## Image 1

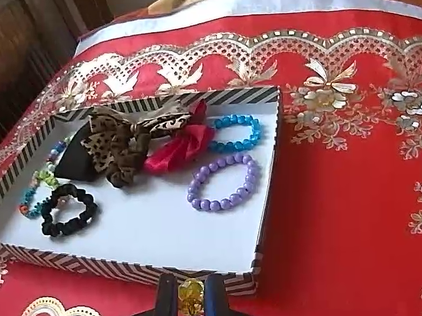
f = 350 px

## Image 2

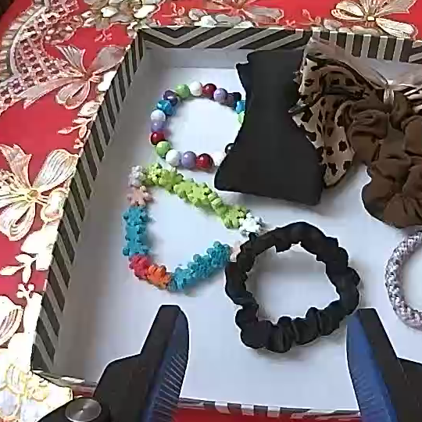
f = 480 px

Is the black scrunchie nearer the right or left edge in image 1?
left
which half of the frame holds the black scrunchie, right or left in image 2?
right
